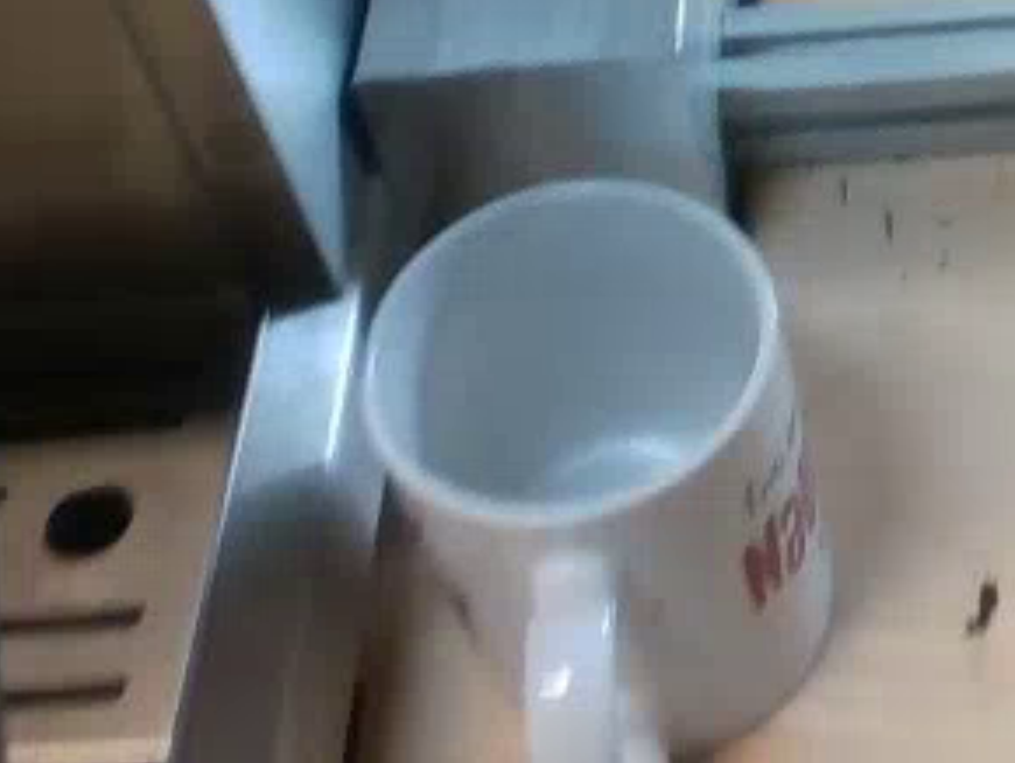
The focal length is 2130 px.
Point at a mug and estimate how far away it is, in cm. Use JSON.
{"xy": [701, 565], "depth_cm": 39.8}
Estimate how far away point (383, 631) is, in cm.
47.8
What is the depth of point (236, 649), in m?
0.42
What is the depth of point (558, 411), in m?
0.46
